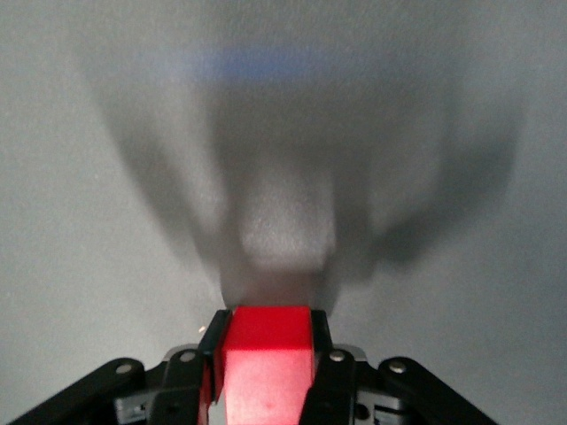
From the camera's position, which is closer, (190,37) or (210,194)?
(190,37)

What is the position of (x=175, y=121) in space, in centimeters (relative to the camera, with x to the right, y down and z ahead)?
(-3.7, -3.1, 11.5)

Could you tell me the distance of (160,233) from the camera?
0.139m

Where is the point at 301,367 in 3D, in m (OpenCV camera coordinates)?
(0.006, 0.055, 0.122)

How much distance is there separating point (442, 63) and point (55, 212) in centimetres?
15.0

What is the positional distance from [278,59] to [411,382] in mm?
105

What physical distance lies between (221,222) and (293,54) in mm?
67

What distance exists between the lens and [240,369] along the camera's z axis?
0.122 meters

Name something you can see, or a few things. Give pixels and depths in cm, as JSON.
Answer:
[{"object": "red cube", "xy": [268, 355], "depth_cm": 12.2}]

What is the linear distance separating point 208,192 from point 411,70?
8.0 cm

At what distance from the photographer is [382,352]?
0.565 ft

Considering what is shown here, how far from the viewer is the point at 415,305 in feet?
0.509

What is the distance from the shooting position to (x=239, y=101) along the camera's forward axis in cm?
11.1

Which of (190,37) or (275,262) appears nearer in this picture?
(190,37)

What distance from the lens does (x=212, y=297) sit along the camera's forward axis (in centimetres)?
15.6

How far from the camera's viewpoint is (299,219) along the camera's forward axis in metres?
0.134

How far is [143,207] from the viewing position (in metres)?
0.133
